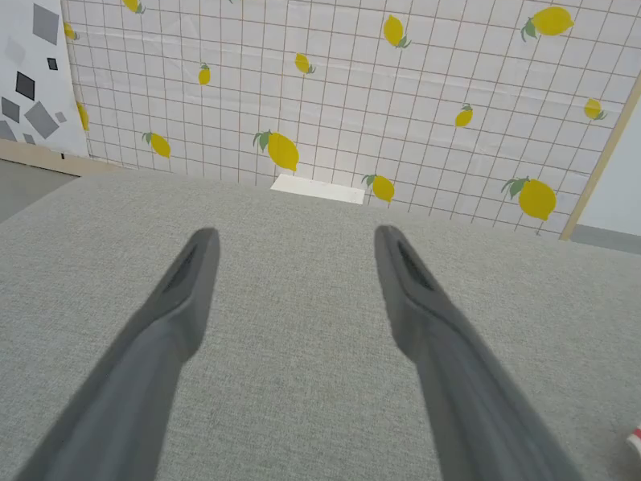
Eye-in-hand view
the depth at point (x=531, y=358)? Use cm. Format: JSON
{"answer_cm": 28.5}
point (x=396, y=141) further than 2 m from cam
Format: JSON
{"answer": false}
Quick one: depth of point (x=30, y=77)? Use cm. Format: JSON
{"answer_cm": 94.6}
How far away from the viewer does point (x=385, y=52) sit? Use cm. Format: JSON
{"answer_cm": 79.8}
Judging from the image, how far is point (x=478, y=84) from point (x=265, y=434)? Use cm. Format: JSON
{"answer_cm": 80.4}
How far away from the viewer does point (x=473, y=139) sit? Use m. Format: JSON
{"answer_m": 0.866}
